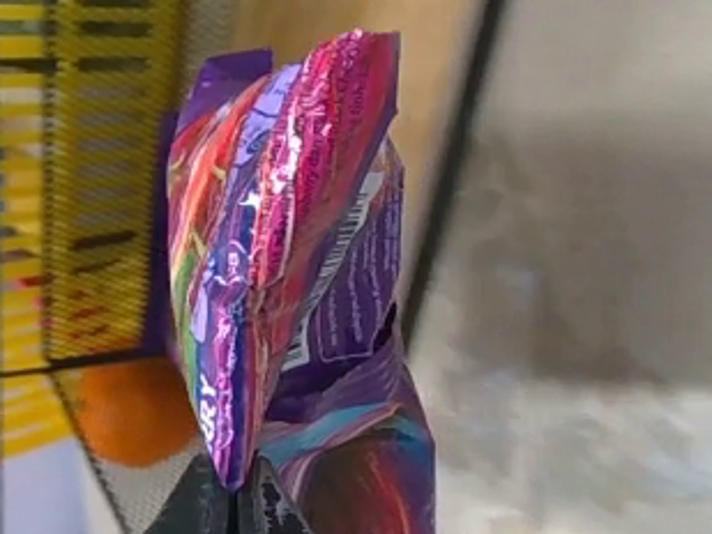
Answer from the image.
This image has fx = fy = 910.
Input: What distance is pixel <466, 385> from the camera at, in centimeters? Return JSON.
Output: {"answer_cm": 32.4}
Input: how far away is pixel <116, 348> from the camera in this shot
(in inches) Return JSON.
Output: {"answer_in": 19.2}
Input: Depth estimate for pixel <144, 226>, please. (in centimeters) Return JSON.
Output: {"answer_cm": 52.0}
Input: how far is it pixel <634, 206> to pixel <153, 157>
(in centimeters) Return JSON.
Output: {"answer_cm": 31.0}
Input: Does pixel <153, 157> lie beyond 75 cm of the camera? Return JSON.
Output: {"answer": false}
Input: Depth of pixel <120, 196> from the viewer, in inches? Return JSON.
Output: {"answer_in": 19.7}
